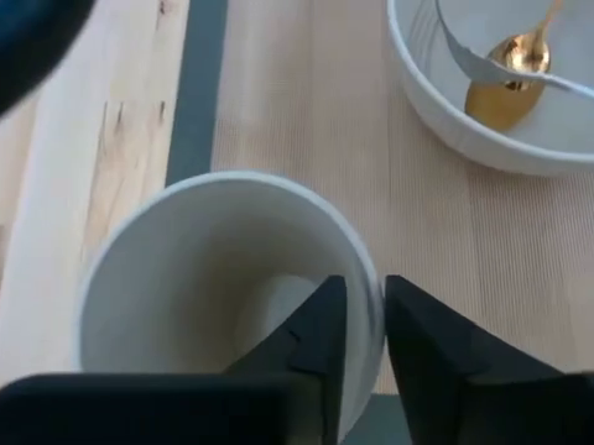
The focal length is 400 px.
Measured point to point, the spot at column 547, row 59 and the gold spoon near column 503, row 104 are 1.1 inches apart.
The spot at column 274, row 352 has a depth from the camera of 2.6 inches.
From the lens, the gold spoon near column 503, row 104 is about 7.9 inches away.
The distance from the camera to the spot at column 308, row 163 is 9.1 inches.
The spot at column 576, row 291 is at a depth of 7.6 inches.
